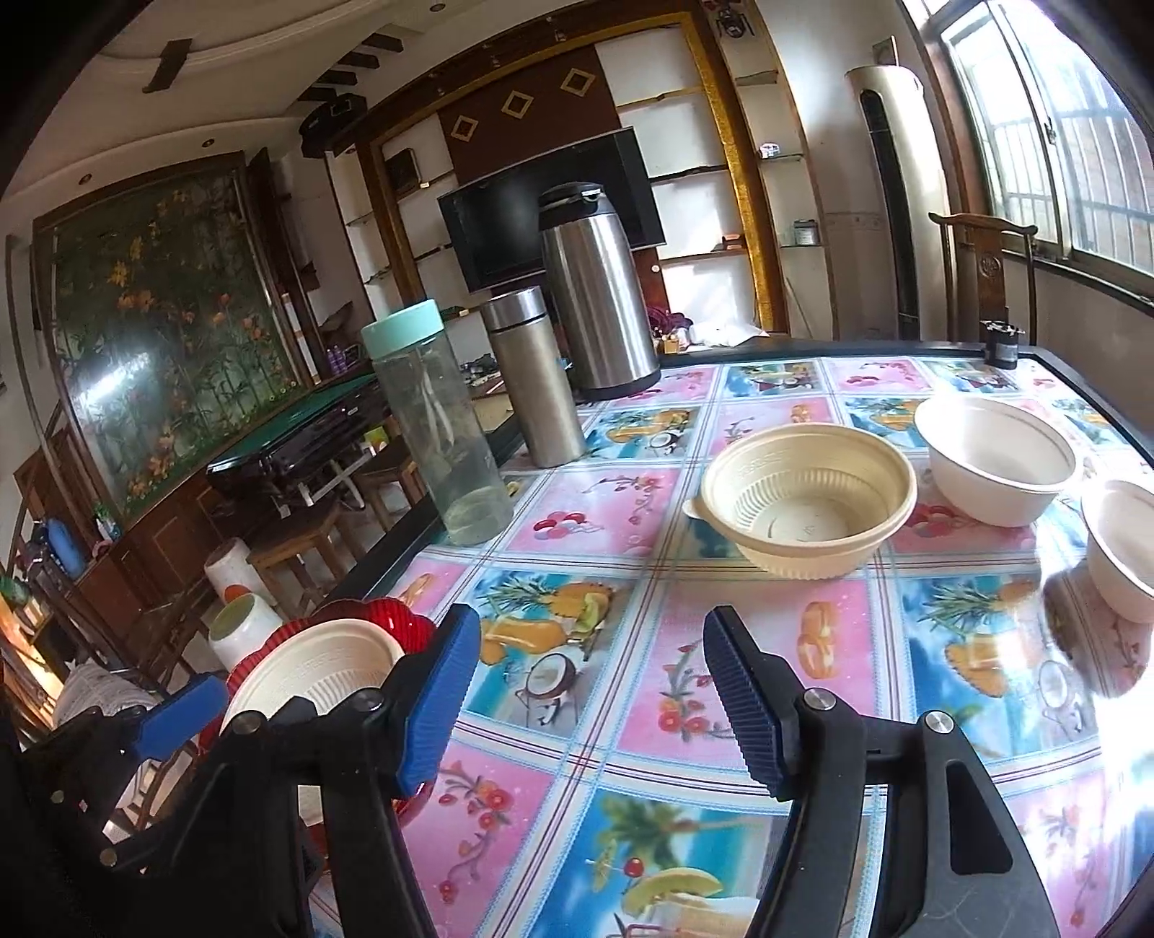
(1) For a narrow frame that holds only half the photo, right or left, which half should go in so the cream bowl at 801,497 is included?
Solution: right
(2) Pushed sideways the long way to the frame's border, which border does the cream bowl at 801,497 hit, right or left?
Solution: left
